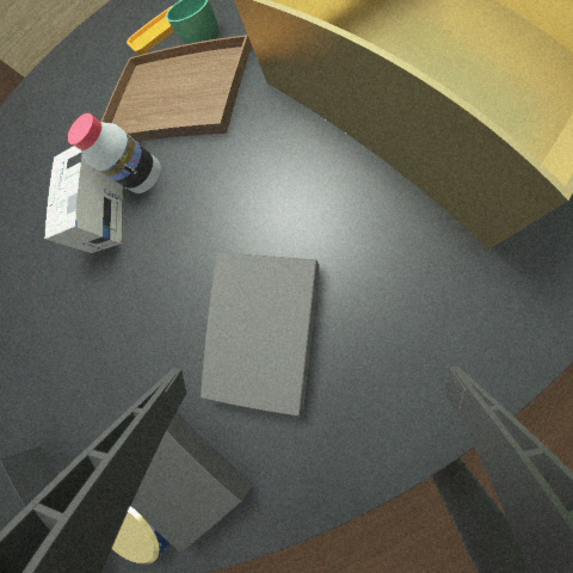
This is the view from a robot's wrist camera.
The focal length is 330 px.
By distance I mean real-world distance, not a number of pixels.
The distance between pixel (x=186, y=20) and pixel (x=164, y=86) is 8.6 cm.
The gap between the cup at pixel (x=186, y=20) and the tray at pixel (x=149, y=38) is 3.3 cm.
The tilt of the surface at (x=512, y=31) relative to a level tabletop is 0°.
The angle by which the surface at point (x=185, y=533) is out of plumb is 90°.
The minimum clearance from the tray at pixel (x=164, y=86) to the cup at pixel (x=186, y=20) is 0.7 cm.
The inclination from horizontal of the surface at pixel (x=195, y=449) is 89°.
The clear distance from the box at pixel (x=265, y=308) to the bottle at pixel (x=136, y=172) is 12.1 cm.
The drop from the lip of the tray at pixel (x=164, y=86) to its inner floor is 1.6 cm.
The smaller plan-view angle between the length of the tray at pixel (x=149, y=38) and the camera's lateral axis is 39°.
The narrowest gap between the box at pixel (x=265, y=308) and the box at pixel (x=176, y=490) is 4.1 cm.
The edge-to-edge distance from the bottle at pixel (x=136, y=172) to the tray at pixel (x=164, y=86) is 2.2 cm.
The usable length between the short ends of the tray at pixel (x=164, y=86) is 16.7 cm.
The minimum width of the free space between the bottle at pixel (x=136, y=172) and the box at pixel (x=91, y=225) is 0.6 cm.
